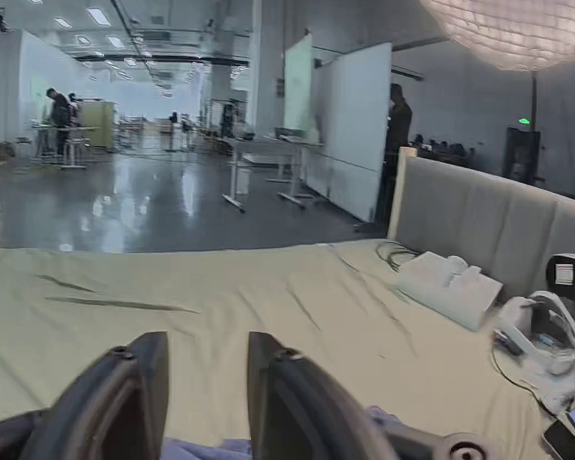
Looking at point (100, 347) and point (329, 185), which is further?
point (329, 185)

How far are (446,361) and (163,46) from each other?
26.330ft

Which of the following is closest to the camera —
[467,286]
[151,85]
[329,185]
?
[467,286]

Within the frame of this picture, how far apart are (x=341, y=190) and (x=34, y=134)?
20.266 ft

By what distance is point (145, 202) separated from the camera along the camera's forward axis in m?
3.238

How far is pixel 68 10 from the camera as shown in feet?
15.140

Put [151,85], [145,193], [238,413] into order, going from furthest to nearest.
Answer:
[151,85] > [145,193] > [238,413]

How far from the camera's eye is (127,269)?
0.804m

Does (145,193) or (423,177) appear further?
(145,193)

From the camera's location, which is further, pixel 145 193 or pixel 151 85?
pixel 151 85

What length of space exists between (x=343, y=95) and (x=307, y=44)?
0.987 m

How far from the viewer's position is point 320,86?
401.2 cm

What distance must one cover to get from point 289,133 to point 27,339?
12.185 feet

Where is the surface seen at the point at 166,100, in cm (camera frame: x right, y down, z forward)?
(-270.0, -298.4, 630.0)

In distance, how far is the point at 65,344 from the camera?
1.531 ft

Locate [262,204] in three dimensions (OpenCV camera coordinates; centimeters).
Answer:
(-28.3, -29.2, 360.8)

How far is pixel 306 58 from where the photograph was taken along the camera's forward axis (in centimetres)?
379.3

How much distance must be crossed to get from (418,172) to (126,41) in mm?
7569

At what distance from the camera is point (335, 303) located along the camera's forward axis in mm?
798

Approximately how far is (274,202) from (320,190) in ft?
2.356

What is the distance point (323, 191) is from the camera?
4109mm

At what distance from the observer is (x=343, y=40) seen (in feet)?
20.581

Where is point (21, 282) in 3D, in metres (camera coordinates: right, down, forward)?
(-0.679, 0.159, 0.599)
